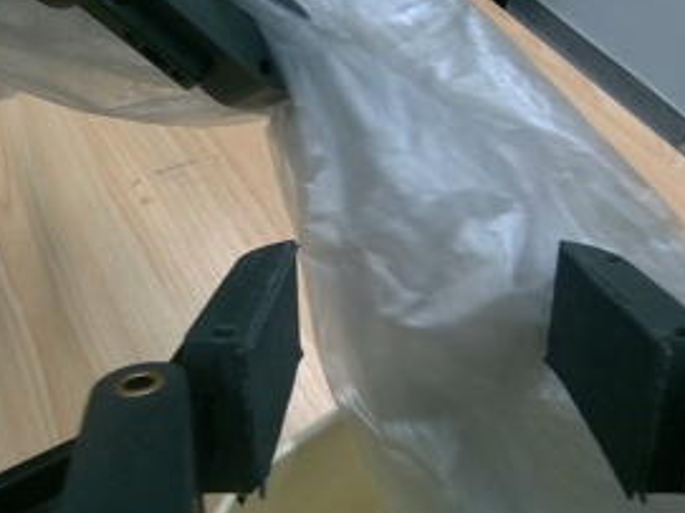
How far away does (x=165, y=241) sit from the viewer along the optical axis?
0.326 metres

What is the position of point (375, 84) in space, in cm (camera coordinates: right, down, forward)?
(0.7, -3.6, 11.4)

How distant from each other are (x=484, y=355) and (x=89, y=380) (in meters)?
0.233

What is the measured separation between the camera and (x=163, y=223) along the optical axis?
334mm

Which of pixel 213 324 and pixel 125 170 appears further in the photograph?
pixel 125 170

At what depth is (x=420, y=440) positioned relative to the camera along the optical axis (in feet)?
0.331

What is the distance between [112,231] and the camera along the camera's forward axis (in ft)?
1.071

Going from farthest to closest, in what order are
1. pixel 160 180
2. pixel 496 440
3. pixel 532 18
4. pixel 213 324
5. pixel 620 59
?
pixel 532 18, pixel 620 59, pixel 160 180, pixel 496 440, pixel 213 324

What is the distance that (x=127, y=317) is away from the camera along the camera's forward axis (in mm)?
295

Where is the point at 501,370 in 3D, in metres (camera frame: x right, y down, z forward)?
(0.029, 0.020, 0.097)

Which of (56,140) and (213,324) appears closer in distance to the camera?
(213,324)

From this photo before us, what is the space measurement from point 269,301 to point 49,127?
0.352 m

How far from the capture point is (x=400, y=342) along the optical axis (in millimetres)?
101

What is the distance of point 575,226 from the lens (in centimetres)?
10.9

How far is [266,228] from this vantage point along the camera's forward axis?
34.0 centimetres

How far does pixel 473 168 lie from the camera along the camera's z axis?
110 mm

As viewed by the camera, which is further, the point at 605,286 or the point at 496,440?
the point at 496,440

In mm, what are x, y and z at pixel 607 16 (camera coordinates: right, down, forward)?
(741, -671, 1466)

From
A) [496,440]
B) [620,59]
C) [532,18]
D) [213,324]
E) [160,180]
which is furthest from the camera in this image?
[532,18]

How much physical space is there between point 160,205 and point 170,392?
295 mm

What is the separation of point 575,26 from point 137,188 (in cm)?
160.2

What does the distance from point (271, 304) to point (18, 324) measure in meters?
0.257
